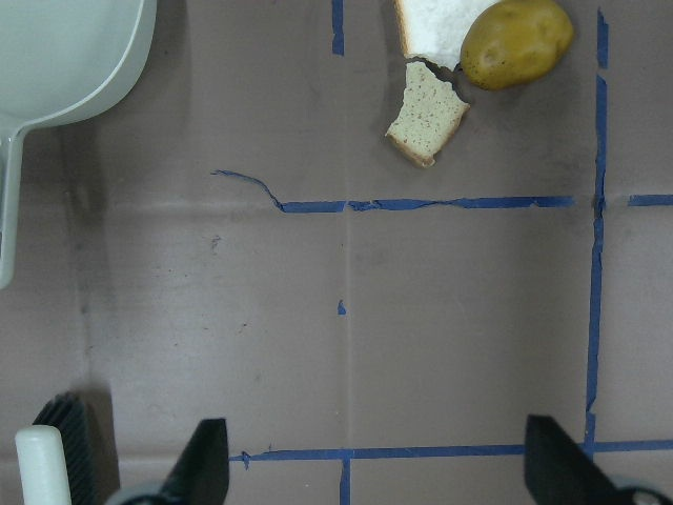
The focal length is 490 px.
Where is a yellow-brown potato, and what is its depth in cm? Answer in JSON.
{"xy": [517, 41], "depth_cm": 38.5}
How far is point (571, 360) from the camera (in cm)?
46.6
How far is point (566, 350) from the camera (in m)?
0.47
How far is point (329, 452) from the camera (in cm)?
47.5
